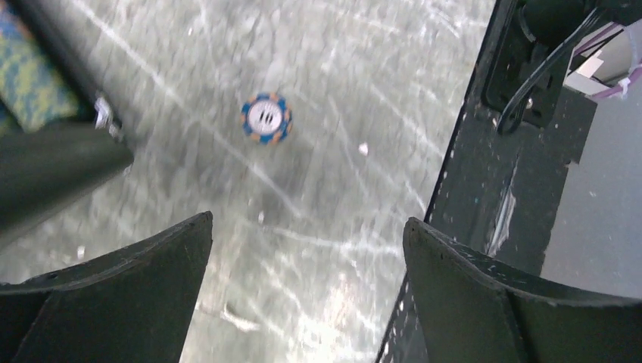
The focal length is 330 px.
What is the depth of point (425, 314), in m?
0.117
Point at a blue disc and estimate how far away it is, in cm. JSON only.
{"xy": [266, 113], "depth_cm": 27.3}
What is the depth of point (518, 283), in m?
0.075
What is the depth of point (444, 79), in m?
0.305
